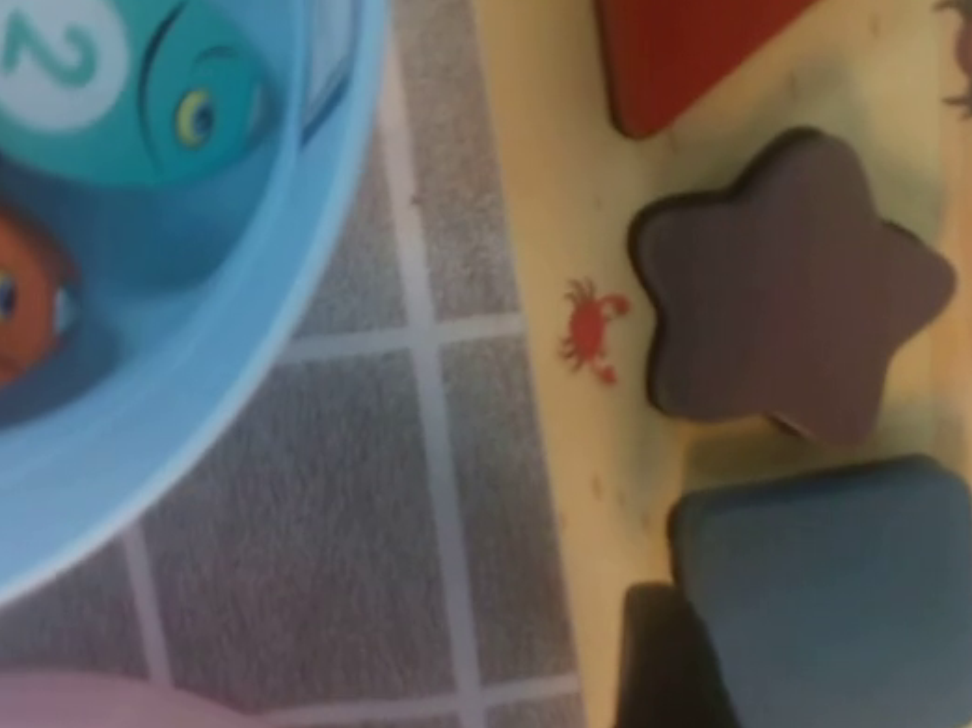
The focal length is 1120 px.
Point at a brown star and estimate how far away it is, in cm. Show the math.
Location: (790, 287)
Opposite edges: (682, 194), (874, 421)
Span in pixels = sqrt((874 - 682)^2 + (421 - 194)^2) = 297 px
True span ≈ 3.6 cm
Depth = focal length * true span / span in pixels = 1120 * 3.6 / 297 = 13.6 cm
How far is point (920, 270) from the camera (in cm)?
13.4
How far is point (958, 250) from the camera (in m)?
0.136
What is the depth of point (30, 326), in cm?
12.6
